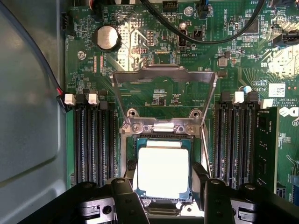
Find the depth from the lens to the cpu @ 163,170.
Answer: 15.7 cm
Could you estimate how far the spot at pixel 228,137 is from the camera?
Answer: 15.7 cm
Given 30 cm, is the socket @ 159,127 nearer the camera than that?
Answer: yes
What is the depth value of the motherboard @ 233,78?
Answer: 15.6 cm
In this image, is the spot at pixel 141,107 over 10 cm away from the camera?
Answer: yes
